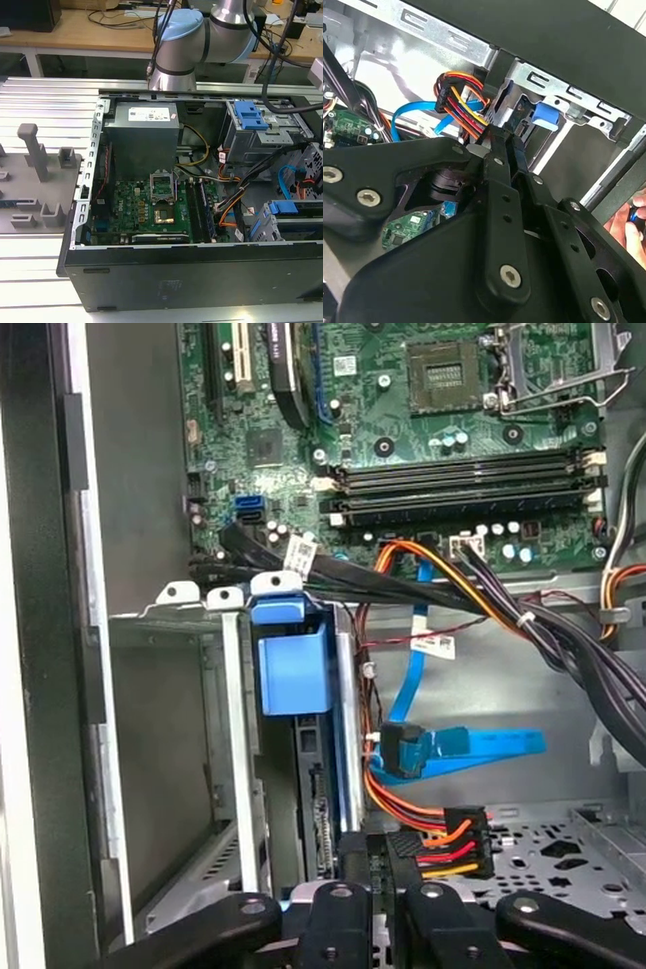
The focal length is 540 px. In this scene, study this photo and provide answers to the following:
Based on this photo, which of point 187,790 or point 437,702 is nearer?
point 187,790

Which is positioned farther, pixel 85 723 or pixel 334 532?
pixel 334 532

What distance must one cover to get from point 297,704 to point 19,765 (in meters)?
0.272

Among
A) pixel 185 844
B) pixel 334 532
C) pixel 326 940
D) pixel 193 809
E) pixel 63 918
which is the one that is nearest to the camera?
pixel 326 940

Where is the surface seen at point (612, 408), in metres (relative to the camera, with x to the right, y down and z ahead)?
(0.170, -0.140, 0.306)

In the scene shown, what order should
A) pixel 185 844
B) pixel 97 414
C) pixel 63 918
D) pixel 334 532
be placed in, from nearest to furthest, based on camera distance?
pixel 63 918 < pixel 97 414 < pixel 185 844 < pixel 334 532

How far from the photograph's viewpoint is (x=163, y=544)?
11.02 inches

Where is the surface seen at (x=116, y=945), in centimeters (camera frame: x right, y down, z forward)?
(-6.8, 9.9, 17.6)

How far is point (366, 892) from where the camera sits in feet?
0.371

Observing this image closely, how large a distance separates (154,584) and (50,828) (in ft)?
0.414

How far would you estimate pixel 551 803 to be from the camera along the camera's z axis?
0.321m

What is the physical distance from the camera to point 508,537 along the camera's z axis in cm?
30.4

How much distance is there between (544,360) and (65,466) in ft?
0.883

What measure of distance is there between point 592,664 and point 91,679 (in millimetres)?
197

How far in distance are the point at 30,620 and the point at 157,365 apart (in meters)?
0.192

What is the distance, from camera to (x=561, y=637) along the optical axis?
248mm

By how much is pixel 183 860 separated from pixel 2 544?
24.7 cm

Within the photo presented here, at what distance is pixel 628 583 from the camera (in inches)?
10.59

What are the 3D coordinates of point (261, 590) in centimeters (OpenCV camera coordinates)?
(-2.0, -1.8, 17.9)

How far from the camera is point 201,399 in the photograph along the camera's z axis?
0.326 metres

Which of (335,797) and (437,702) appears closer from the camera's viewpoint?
(335,797)

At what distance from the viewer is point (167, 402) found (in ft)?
1.000

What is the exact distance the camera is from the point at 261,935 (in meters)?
0.101
